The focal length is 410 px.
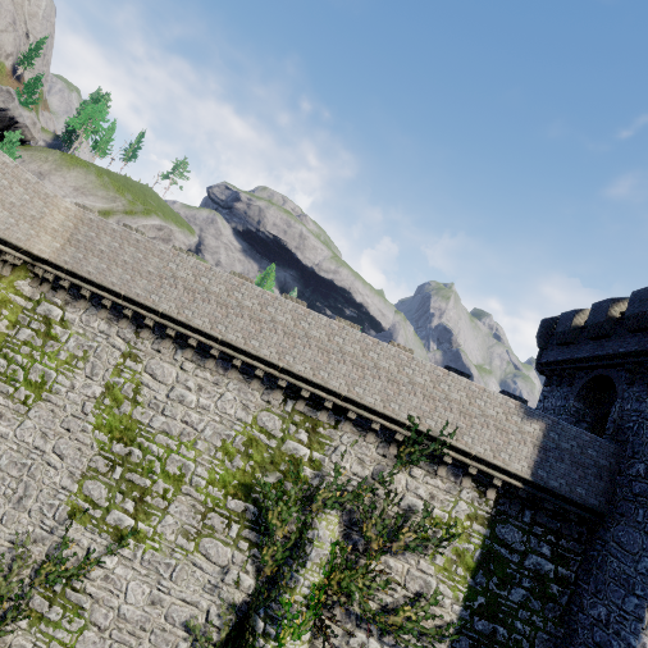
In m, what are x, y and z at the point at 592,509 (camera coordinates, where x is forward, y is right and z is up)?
(15.77, 9.91, -6.82)

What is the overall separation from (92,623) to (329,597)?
8.59 meters

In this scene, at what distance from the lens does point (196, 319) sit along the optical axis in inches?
648

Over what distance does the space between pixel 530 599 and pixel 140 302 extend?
18.7m

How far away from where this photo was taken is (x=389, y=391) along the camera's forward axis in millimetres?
16256

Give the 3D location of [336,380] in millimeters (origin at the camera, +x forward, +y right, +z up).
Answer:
(16266, 449, -2218)

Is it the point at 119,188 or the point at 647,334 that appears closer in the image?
the point at 647,334

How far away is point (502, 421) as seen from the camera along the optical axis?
639 inches

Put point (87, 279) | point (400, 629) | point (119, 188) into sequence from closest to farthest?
point (400, 629) < point (87, 279) < point (119, 188)

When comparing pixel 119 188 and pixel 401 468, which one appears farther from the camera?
pixel 119 188

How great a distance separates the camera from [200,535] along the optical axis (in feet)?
51.5

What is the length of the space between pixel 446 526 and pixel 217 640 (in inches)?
365

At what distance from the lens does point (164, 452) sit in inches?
635

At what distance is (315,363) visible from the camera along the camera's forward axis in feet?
53.7

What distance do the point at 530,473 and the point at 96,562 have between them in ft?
54.0

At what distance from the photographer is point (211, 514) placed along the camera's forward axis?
15.8 meters

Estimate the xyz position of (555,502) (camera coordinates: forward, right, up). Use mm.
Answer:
(15874, 8613, -6649)

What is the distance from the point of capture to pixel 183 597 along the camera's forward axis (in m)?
15.4

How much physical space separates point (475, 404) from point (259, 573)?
10.3m

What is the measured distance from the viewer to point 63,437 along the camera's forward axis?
16.1 meters

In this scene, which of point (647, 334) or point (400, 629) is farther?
point (647, 334)

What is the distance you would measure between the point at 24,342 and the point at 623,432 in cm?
2428

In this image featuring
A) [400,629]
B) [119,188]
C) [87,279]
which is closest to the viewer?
[400,629]
